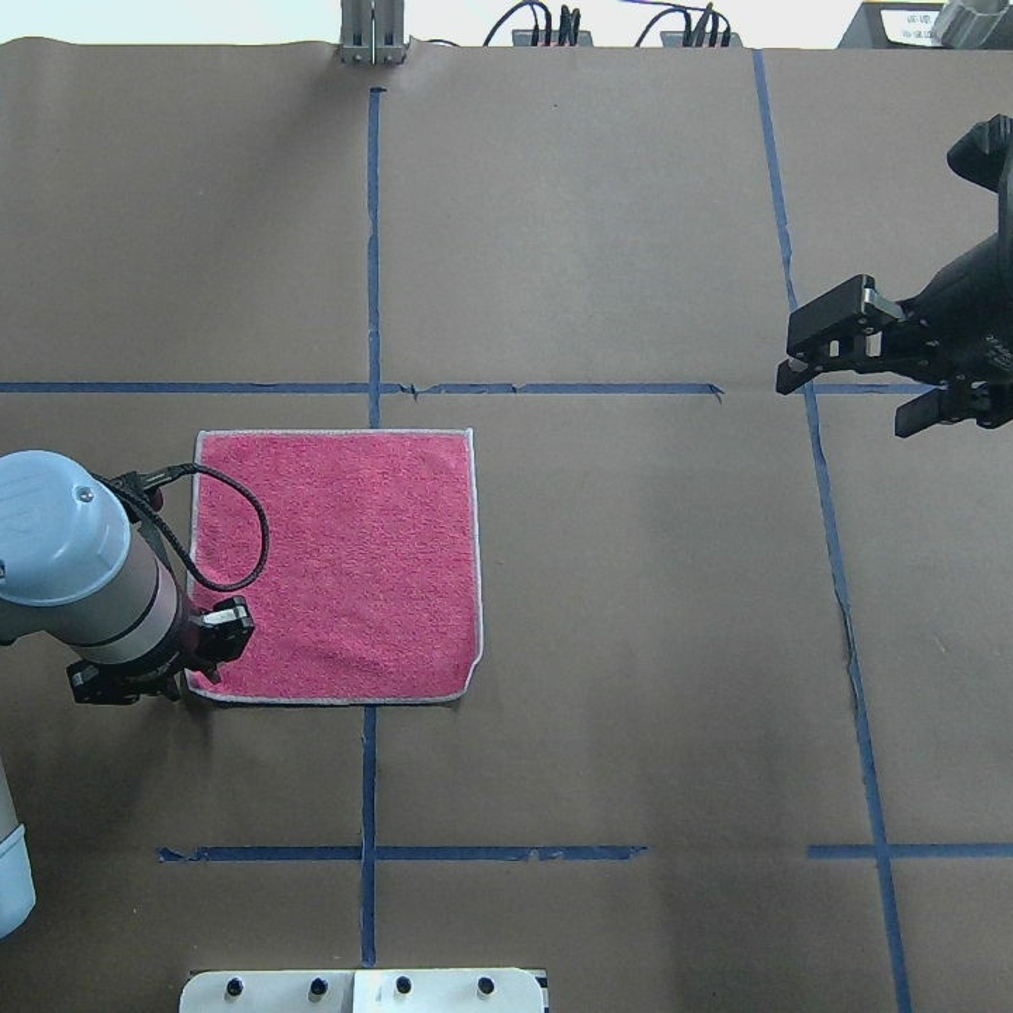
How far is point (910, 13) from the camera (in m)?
1.110
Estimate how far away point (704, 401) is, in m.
0.896
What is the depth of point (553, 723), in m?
0.792
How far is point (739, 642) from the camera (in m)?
0.820
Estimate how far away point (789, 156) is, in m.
0.988
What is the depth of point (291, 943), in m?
0.733
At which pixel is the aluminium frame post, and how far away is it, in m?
(372, 33), 0.992 m
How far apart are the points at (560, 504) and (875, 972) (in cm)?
42.7
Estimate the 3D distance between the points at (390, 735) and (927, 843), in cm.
42.5
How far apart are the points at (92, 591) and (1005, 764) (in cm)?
72.3
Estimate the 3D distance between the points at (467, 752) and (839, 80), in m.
0.797
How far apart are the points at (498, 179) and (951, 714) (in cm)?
63.1
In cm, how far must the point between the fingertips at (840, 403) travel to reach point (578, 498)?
25.2
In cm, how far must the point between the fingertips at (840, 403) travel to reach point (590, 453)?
25.4
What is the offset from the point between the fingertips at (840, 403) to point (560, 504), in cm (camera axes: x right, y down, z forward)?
-15.3, 6.7, 20.0
